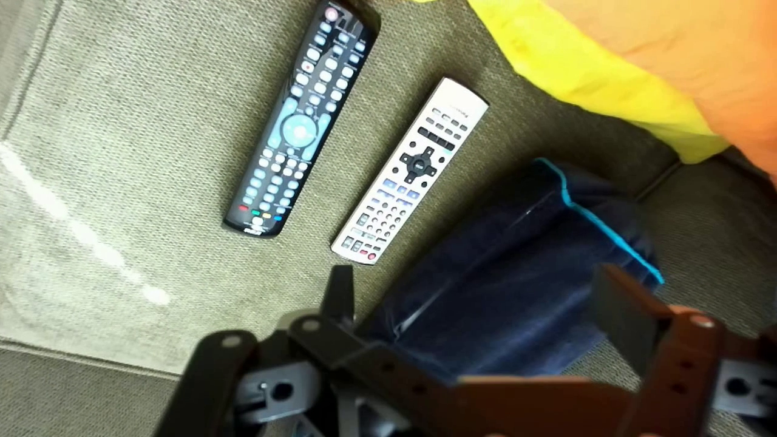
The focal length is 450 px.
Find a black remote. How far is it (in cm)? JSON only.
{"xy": [297, 128], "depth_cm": 33.8}
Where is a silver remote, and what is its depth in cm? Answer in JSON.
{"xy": [410, 173], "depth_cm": 39.4}
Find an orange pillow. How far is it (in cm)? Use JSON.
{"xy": [698, 36], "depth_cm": 22.8}
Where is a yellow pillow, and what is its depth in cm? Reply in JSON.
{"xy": [576, 60], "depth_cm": 35.2}
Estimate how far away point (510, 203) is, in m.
0.400
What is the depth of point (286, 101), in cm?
32.8
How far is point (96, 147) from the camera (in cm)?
33.4
